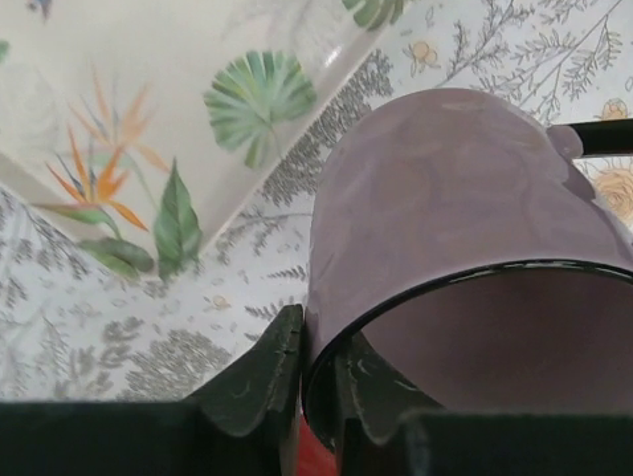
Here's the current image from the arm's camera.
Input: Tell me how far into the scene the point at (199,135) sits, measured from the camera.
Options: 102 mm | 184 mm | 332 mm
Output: 332 mm
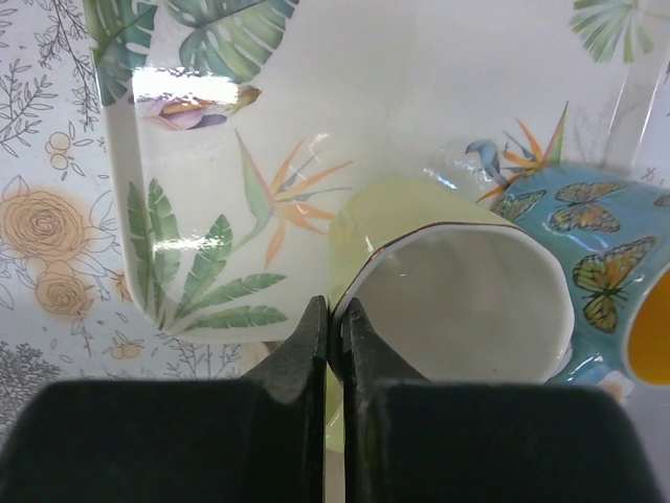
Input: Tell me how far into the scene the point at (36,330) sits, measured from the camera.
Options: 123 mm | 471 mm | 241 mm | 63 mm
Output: 241 mm
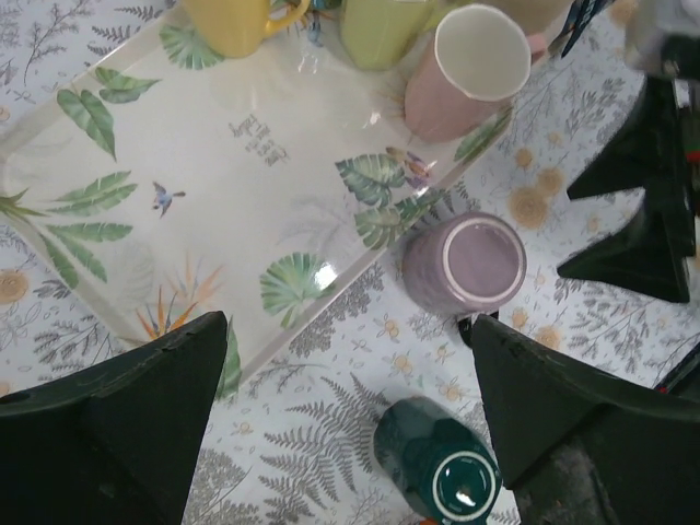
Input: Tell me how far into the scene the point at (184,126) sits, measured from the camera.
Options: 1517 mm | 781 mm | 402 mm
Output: 402 mm
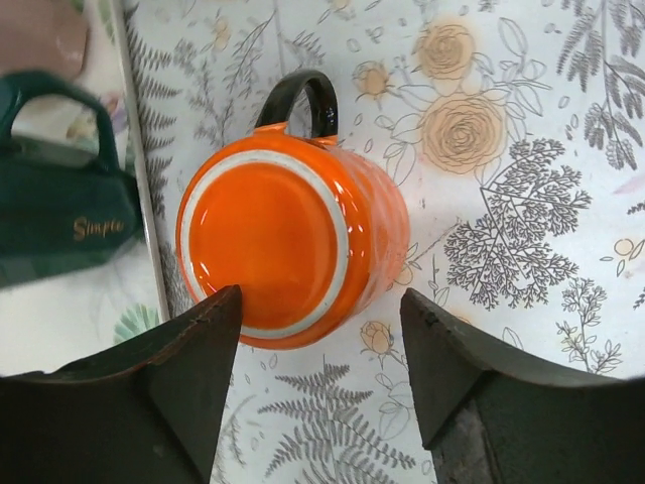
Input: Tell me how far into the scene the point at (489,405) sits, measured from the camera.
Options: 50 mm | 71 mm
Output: 71 mm
